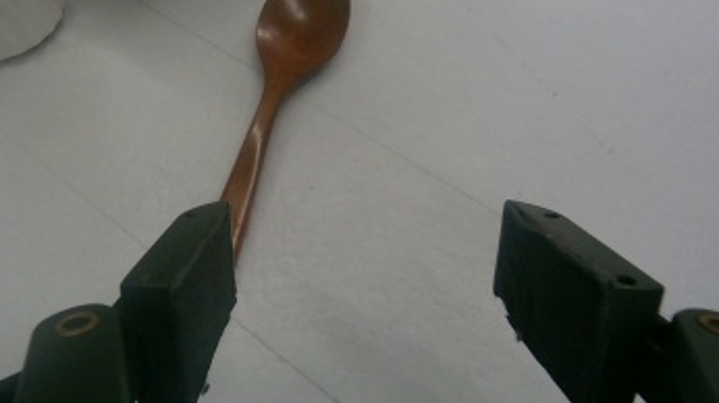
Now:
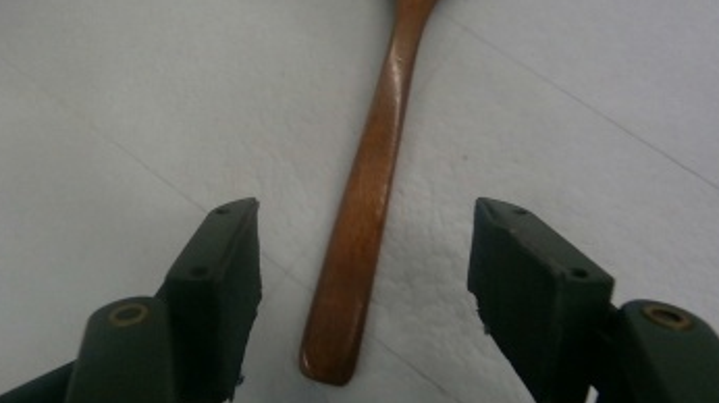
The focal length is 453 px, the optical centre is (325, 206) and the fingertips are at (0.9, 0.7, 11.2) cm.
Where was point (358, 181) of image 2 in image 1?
[227, 199]
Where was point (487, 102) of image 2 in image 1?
[329, 151]
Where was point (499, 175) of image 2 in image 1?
[336, 200]
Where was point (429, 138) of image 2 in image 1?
[286, 174]
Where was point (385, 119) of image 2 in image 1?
[249, 155]
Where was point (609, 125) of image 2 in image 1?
[416, 168]
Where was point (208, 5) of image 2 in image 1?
[141, 88]
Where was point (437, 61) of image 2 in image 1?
[296, 126]
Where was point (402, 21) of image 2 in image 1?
[266, 96]
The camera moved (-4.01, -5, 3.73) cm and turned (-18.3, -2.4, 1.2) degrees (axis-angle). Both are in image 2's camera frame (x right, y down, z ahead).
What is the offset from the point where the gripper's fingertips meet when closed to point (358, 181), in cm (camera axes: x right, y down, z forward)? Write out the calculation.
In image 1: (227, 199)
Lens distortion: small
Without the rotation = (227, 199) rotated by (18.3, 2.4, -1.2) degrees = (240, 51)
Shift in y = 51 − 181 = -130 px
Pixels from centre = 51 − 206 = -155 px
Depth = (focal length × move down − pixels from centre × move ahead) ÷ shift = (453 × (-5) − (-155) × 3.73) ÷ (-130) = (-2265 − (-578.15)) ÷ (-130) = -1686.85 ÷ (-130) = 13.0 cm
Right of the camera = (x − centre x) × depth ÷ focal length = (358 − 325) × 13.0 ÷ 453 = 0.9 cm
Down from the camera = (y − centre y) × depth ÷ focal length = (181 − 206) × 13.0 ÷ 453 = -0.7 cm
Offset = (right, down, depth) − fingertips = (0.9, -0.7, 13.0) − (0.9, 0.7, 11.2) = (0.0, -1.4, 1.8) cm
Would closing now pinch that exact spot? no
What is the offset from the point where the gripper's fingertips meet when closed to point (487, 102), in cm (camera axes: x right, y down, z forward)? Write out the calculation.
In image 1: (329, 151)
Lens distortion: small
Without the rotation = (329, 151) rotated by (18.3, 2.4, -1.2) degrees = (347, -8)
Shift in x = 347 − 487 = -140 px
Pixels from centre = 347 − 325 = 22 px
Depth = (focal length × move right − pixels from centre × move ahead) ÷ shift = (453 × (-4.01) − 22 × 3.73) ÷ (-140) = (-1816.53 − 82.06) ÷ (-140) = -1898.59 ÷ (-140) = 13.6 cm
Right of the camera = (x − centre x) × depth ÷ focal length = (487 − 325) × 13.6 ÷ 453 = 4.9 cm
Down from the camera = (y − centre y) × depth ÷ focal length = (102 − 206) × 13.6 ÷ 453 = -3.1 cm
Offset = (right, down, depth) − fingertips = (4.9, -3.1, 13.6) − (0.9, 0.7, 11.2) = (4.0, -3.8, 2.4) cm
Would closing now pinch that exact spot? no
